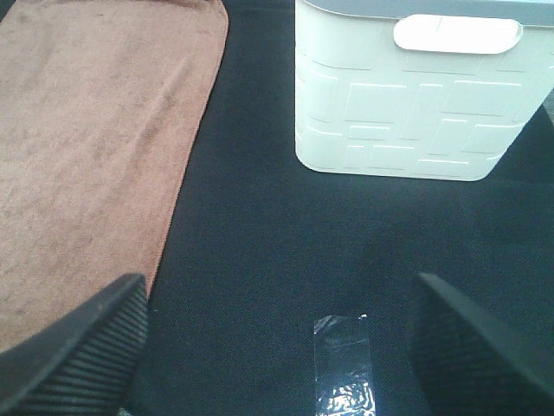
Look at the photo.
Euclidean distance to the towel at (87, 147) from fingertips: 0.420 meters
